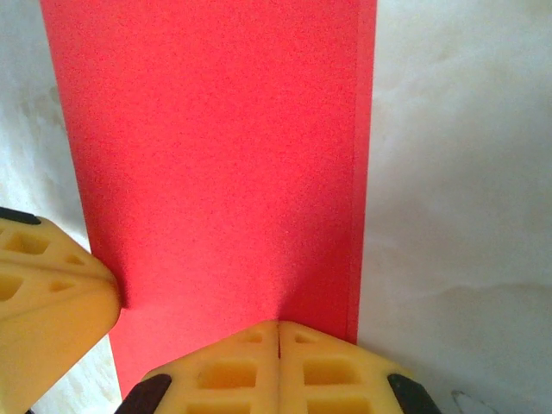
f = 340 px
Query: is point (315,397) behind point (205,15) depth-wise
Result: no
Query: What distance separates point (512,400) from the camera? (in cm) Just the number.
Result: 6.2
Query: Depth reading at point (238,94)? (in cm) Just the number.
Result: 8.1
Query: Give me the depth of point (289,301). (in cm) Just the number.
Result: 8.8
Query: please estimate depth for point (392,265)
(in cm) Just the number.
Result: 7.0
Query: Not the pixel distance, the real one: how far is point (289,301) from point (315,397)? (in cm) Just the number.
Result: 3.1
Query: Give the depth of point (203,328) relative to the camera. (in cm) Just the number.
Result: 11.3
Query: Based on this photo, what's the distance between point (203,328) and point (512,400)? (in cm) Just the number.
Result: 8.5
